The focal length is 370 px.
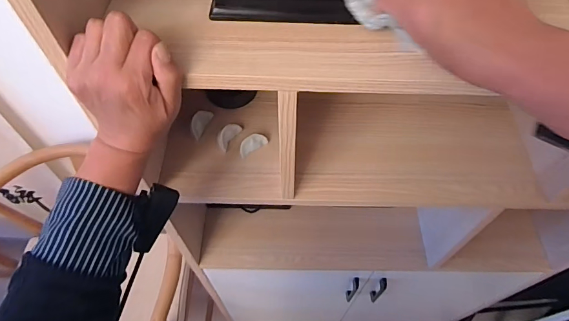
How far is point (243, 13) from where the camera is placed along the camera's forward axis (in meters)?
0.372

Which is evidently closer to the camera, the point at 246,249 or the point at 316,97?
the point at 316,97

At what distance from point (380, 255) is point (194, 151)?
1.519 feet

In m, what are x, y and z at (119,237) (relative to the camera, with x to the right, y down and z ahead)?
(-0.155, 0.072, 0.352)

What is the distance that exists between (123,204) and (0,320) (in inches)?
5.10

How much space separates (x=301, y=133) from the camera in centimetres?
58.8

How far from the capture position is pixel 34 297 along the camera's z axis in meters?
0.318

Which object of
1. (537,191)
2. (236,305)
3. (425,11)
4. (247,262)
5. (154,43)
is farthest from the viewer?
(236,305)

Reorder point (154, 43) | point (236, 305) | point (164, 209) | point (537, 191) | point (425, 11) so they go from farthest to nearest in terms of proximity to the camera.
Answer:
point (236, 305) → point (537, 191) → point (164, 209) → point (154, 43) → point (425, 11)

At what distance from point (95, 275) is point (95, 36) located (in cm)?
20.7

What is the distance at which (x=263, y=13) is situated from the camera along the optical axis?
1.219 ft

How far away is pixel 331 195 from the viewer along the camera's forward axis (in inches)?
21.31

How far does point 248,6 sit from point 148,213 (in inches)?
9.18

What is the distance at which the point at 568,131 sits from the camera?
239mm

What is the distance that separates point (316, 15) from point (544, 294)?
139.2 centimetres

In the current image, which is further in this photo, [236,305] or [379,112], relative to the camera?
[236,305]

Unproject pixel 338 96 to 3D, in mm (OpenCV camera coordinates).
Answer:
(92, -108, 621)

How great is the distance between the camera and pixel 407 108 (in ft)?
1.930

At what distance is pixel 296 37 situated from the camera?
36.9 cm

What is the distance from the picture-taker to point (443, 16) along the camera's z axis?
0.269 m

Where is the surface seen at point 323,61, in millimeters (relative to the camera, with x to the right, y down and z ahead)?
(36, -92, 340)

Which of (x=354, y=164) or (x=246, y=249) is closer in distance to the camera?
(x=354, y=164)

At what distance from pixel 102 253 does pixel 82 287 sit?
0.031 metres
